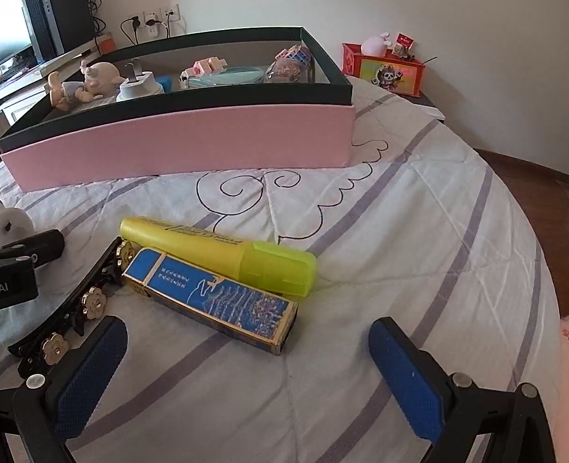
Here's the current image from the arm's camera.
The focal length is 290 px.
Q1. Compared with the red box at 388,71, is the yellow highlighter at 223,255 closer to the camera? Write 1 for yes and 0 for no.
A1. 1

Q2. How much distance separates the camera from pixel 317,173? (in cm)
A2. 18.7 cm.

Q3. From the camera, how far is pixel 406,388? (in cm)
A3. 7.9 cm.

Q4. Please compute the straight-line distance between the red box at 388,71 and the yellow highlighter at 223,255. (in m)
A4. 1.215 m.

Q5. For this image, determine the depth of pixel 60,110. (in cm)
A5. 21.9 cm.

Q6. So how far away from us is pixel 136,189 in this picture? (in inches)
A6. 7.0 in.

